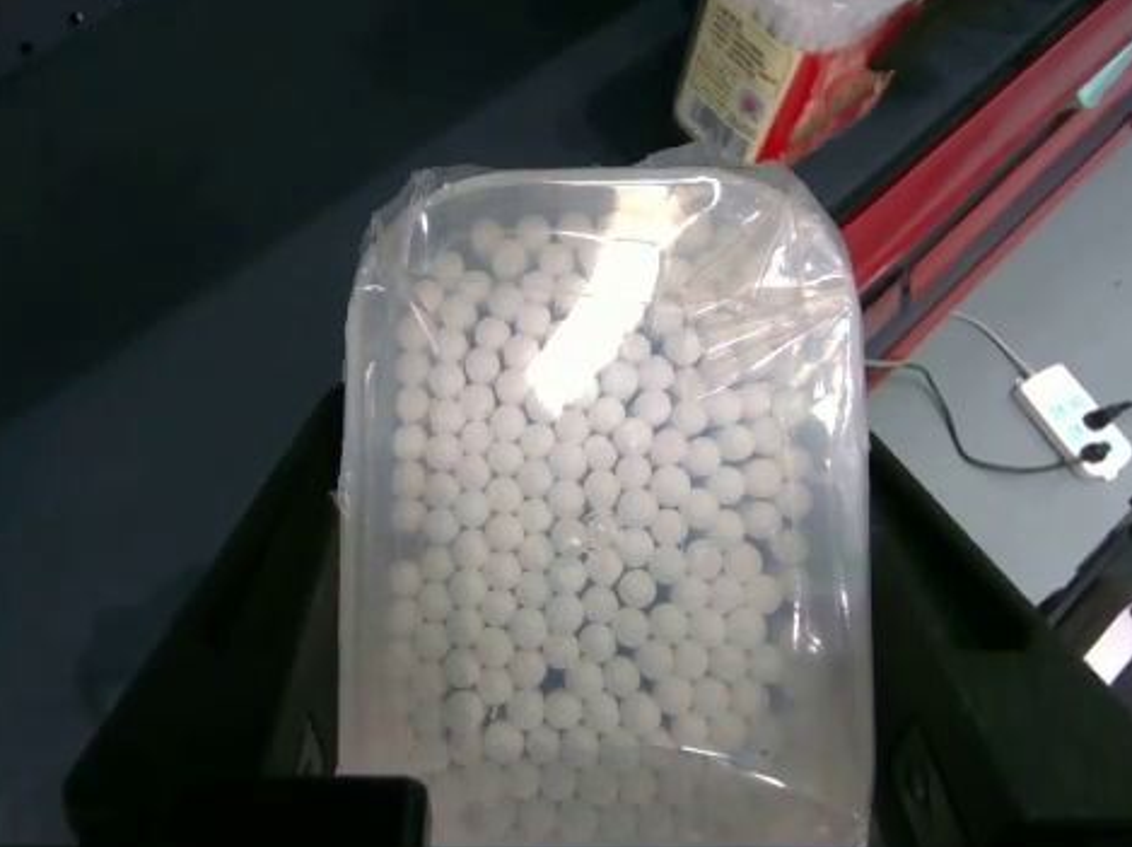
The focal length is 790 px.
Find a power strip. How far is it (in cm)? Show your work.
Position in the image: (1051, 394)
Endpoints: (1034, 375), (1115, 473)
Apparent span = √((1115 − 1034)² + (473 − 375)²) = 127 px
Physical span ≈ 18.9 cm
Distance from the camera = focal length × physical span / apparent span = 790 × 18.9 / 127 = 117.6 cm
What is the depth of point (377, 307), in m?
0.11
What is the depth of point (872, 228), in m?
0.34
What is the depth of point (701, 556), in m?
0.11
